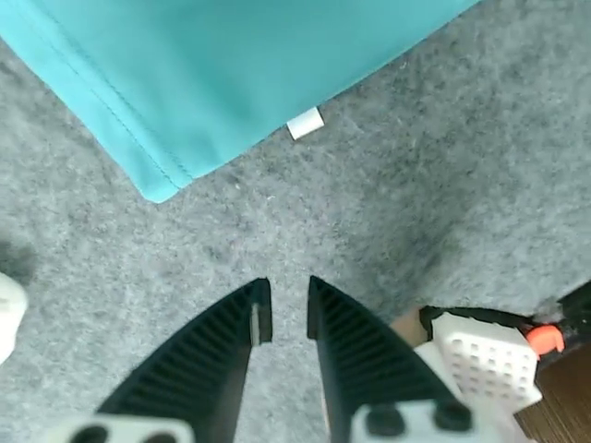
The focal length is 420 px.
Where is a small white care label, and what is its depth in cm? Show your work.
Pixel: (307, 122)
Edge pixels: (290, 130), (321, 115)
Apparent size = √((321 − 290)² + (130 − 115)²) = 34 px
Actual size ≈ 1.4 cm
Depth = focal length × actual size ÷ apparent size = 420 × 1.4 ÷ 34 = 17.3 cm
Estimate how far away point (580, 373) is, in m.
0.251
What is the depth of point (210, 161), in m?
0.172
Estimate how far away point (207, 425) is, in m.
0.078
